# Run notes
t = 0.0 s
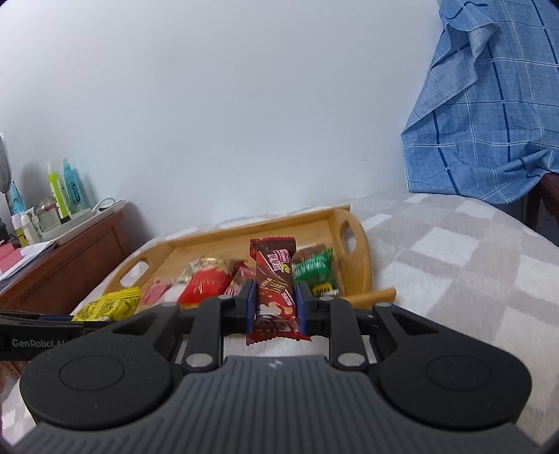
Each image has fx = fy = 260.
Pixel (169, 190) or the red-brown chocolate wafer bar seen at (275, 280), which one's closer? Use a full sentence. Comparing the red-brown chocolate wafer bar seen at (275, 280) and pixel (169, 190), the smaller distance from the camera belongs to the red-brown chocolate wafer bar seen at (275, 280).
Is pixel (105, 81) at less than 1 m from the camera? yes
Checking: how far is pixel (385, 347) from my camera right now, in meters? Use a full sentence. Pixel (385, 347) appears at a camera distance of 0.07 m.
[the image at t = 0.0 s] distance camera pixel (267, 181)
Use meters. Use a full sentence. From where the picture was taken, pixel (267, 181) is about 0.67 m away.
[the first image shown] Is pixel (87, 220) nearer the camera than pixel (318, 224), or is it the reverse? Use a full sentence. In the depth comparison of pixel (87, 220) and pixel (318, 224), the closer one is pixel (318, 224).
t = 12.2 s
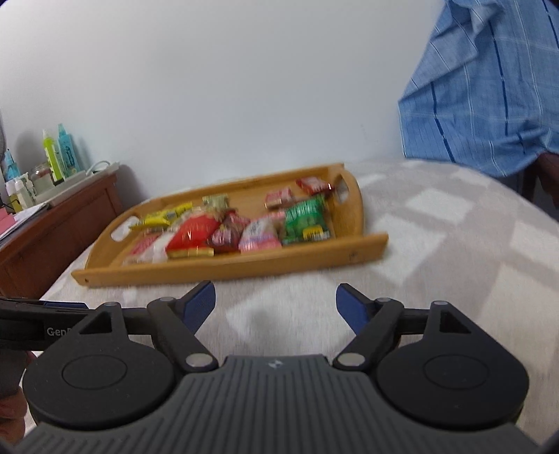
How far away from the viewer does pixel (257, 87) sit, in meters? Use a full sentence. The camera is separated from pixel (257, 87) by 0.59 m.
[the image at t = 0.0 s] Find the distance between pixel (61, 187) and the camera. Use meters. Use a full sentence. The distance from the camera to pixel (61, 187) comes out to 0.58 m.
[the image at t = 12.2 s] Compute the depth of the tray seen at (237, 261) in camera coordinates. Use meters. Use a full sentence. The tray seen at (237, 261) has a depth from the camera of 0.23 m.
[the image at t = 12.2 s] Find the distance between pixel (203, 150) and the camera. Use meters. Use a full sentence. Measured from the camera, pixel (203, 150) is 0.67 m away.
